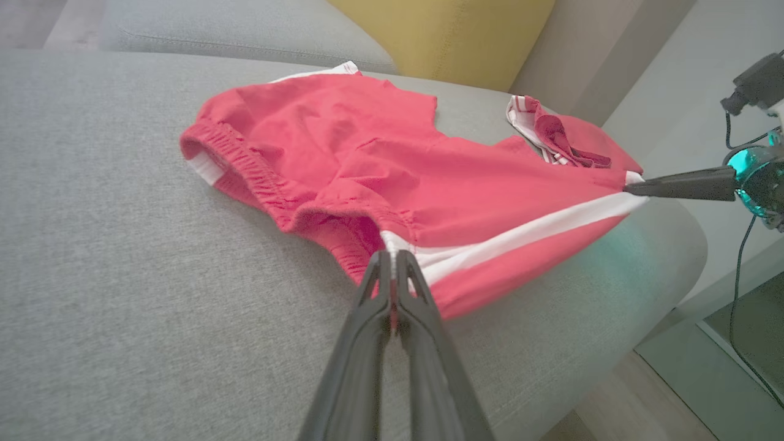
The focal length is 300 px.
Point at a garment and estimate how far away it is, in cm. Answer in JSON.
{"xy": [322, 147], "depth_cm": 22.9}
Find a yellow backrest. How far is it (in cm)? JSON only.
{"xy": [458, 41], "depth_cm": 65.3}
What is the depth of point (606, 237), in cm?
32.8
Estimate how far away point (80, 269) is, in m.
0.14
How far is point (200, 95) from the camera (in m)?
0.26
